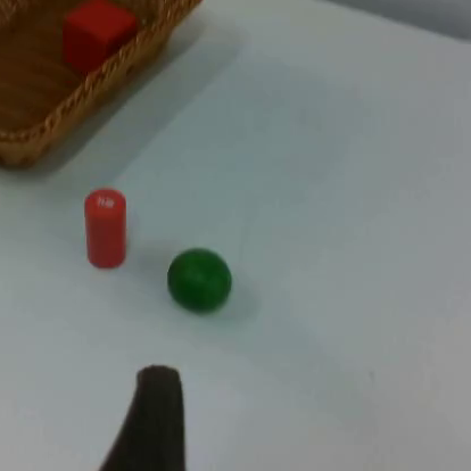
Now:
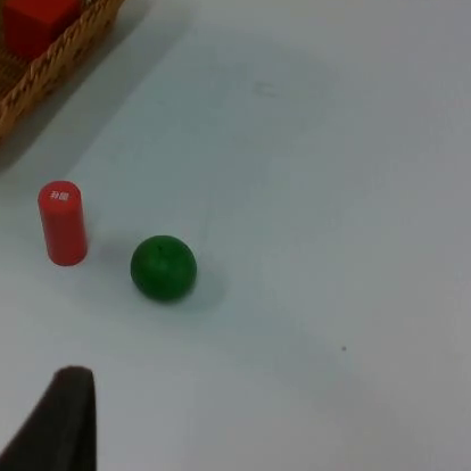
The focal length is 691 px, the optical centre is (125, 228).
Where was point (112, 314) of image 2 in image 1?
[146, 320]
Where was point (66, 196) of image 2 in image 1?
[112, 203]
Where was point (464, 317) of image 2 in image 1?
out of view
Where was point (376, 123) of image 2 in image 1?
[416, 160]
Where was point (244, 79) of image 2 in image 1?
[288, 107]
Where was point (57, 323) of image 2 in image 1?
[92, 323]
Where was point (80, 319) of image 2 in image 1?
[115, 321]
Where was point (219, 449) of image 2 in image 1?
[241, 458]
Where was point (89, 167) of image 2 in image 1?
[133, 179]
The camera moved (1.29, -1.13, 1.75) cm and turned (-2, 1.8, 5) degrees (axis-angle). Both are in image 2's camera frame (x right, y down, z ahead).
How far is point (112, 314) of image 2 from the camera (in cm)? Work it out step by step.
In image 1: (146, 320)
Lens distortion: small
With the camera's turn undone = (146, 320) rotated by (2, -1.8, -5) degrees = (131, 294)
Parallax in y = 294 − 314 = -20 px
Pixels from centre = 294 − 228 = 66 px
Depth = (focal length × move down − pixels from centre × move ahead) ÷ parallax = (691 × (-1.13) − 66 × 1.75) ÷ (-20) = (-780.83 − 115.5) ÷ (-20) = -896.33 ÷ (-20) = 44.8 cm
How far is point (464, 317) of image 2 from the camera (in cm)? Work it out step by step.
In image 1: out of view, so can't triangulate
Depth by eye ≈ 44.5 cm
